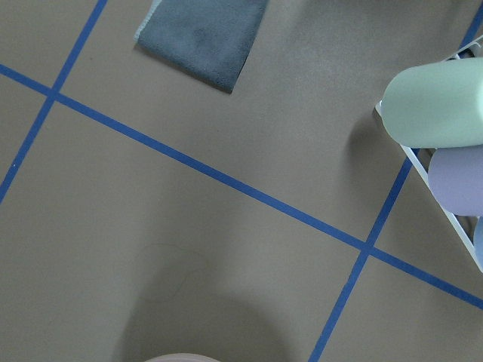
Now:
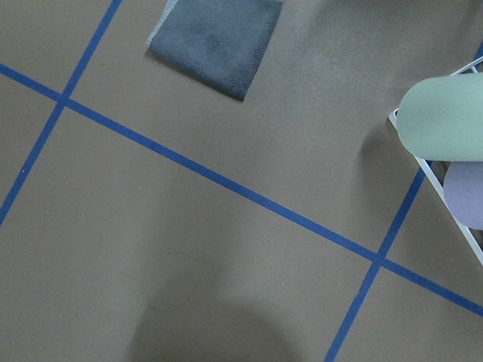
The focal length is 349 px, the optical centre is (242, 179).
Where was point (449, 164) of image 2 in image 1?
[433, 151]
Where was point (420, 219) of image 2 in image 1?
[408, 208]
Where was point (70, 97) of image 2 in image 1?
[60, 91]
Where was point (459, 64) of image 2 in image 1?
[446, 53]
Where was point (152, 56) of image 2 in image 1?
[140, 50]
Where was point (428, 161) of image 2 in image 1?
[413, 149]
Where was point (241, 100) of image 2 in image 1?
[230, 93]
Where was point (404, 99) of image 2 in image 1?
[389, 88]
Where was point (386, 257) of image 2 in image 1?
[374, 246]
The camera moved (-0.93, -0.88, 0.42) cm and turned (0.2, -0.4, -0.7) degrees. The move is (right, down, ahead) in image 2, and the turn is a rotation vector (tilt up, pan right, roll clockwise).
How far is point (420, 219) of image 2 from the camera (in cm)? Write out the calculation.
In image 1: (408, 208)
Lens distortion: small
With the camera's turn undone = (408, 208) rotated by (-0.2, 0.4, 0.7) degrees = (411, 211)
Disparity in x = 411 - 420 = -9 px, too small to triangulate
Depth ≈ 38.6 cm
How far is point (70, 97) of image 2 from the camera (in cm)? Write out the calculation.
In image 1: (60, 91)
Lens distortion: small
With the camera's turn undone = (60, 91) rotated by (-0.2, 0.4, 0.7) degrees = (64, 90)
Disparity in y = 90 - 97 = -7 px, too small to triangulate
Depth ≈ 39.8 cm
